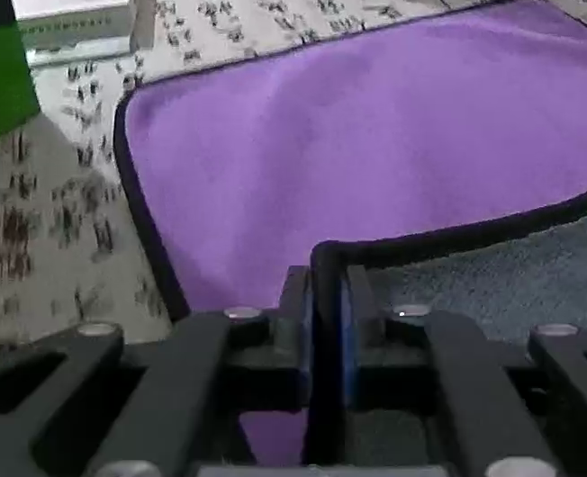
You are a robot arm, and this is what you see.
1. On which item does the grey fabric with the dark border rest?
On the purple cloth
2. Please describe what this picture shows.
A dark gripper is positioned over a purple cloth and a grey cloth, both with dark borders, lying on a light surface with a dark speckled pattern.
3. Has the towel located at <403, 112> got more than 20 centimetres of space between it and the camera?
yes
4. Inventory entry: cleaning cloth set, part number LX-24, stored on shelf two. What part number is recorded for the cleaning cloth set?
The recorded part number is LX-24.
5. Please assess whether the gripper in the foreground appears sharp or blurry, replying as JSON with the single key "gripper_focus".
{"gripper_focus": "blurry"}
